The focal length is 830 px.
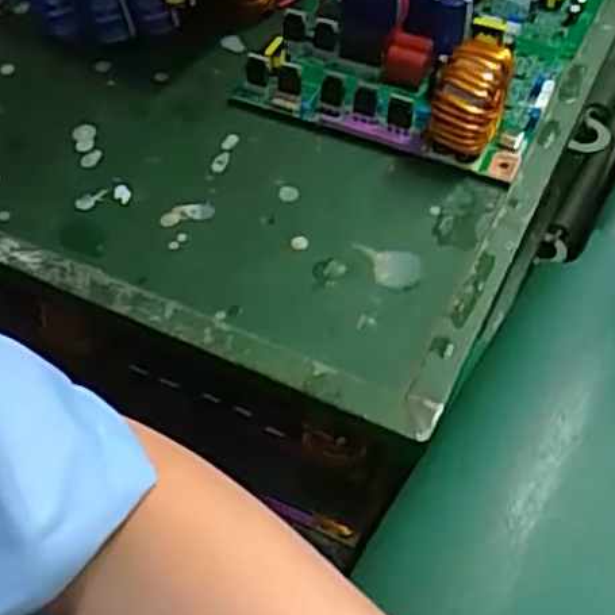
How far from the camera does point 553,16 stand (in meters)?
0.587

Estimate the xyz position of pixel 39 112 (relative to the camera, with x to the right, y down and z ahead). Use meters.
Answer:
(-0.178, -0.130, 0.554)

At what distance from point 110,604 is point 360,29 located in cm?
42.3

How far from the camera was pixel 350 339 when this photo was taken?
1.451ft

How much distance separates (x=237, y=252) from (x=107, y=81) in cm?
18.1

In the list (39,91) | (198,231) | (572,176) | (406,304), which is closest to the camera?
(406,304)

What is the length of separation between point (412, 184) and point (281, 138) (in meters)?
0.093

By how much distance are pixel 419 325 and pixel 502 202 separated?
104 mm

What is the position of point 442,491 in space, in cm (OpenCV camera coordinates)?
(6.2, 8.4, 38.4)

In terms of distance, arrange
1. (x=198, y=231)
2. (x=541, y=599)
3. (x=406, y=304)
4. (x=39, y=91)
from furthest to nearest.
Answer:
(x=39, y=91) > (x=198, y=231) > (x=406, y=304) > (x=541, y=599)

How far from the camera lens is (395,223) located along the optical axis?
1.606 feet

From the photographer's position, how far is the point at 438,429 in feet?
1.323

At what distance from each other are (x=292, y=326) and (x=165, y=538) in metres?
0.167

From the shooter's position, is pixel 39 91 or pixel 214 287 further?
pixel 39 91

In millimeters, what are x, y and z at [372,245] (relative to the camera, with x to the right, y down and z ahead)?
(38, -37, 484)

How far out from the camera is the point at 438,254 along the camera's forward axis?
1.548ft

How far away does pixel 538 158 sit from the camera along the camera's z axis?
50.6 cm

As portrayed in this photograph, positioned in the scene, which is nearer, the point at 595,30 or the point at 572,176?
the point at 595,30

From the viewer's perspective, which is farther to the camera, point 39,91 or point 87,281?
point 39,91

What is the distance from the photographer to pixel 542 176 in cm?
49.6

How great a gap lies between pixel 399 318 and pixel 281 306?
0.216ft

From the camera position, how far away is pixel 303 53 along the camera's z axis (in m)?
0.575

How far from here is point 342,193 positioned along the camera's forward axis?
0.505 meters
